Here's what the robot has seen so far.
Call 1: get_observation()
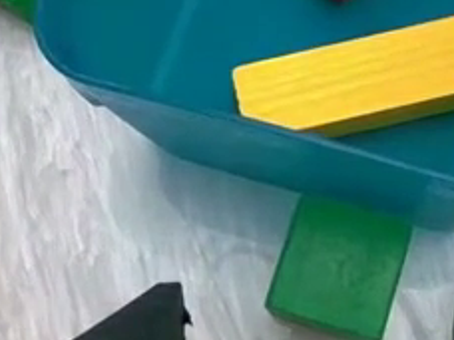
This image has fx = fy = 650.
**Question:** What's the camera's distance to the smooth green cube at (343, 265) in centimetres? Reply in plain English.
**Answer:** Roughly 16.6 cm.

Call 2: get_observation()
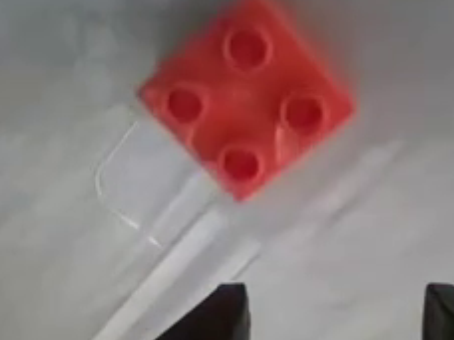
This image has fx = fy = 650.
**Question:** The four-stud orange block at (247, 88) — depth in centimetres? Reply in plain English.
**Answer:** I'd estimate 13.0 cm.

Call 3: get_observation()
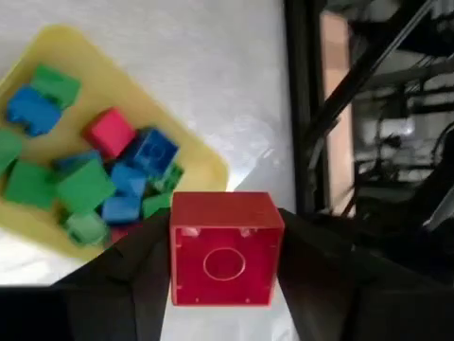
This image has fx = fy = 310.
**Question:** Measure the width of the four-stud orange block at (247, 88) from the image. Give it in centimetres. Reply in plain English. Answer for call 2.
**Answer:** The four-stud orange block at (247, 88): about 3.2 cm.

